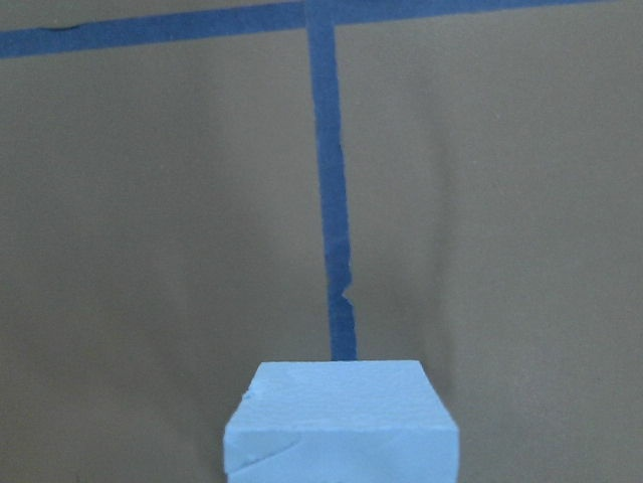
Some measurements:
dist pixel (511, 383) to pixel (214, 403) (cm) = 11.4
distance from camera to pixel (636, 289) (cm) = 17.4
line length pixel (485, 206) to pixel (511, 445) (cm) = 9.2
